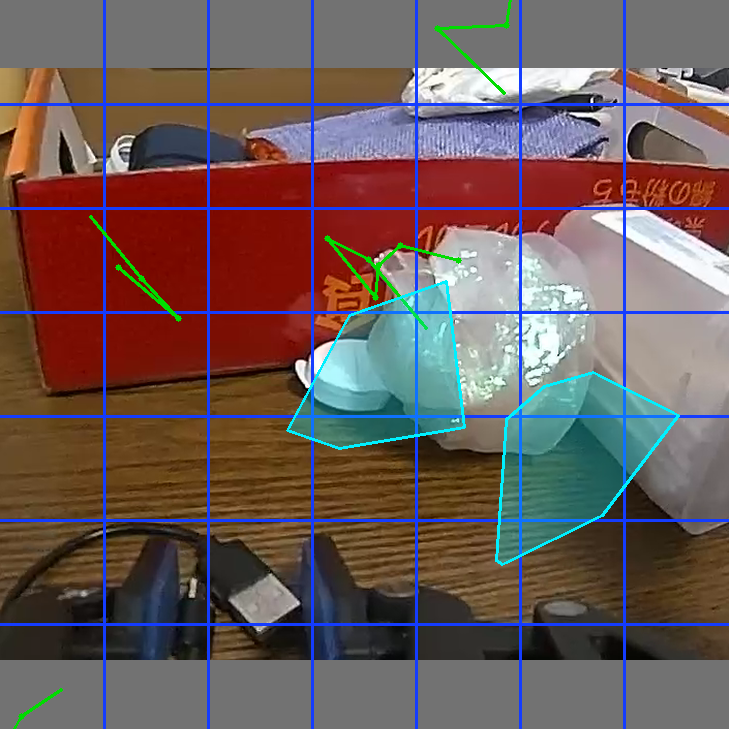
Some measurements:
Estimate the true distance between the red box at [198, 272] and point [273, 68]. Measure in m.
0.238 m
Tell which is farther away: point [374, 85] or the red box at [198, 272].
Point [374, 85]
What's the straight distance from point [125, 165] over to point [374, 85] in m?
0.173 m
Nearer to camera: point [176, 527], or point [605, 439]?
Point [176, 527]
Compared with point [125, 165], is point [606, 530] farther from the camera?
Nope
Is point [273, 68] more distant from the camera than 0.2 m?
Yep
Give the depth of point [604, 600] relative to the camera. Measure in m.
0.179 m
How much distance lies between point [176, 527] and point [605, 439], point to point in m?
0.124 m
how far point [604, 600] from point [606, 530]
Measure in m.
0.025 m
